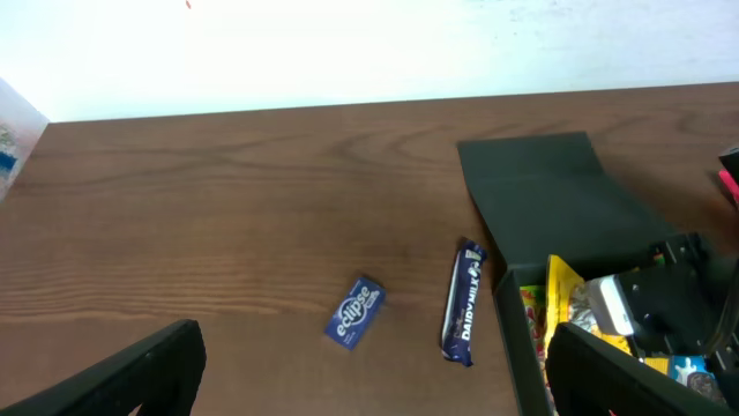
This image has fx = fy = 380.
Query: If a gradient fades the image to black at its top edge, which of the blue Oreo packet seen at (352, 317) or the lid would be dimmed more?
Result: the lid
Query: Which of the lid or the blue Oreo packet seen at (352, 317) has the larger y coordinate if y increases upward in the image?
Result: the lid
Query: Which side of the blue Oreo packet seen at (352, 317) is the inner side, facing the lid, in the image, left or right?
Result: right
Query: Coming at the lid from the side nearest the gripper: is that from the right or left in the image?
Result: left
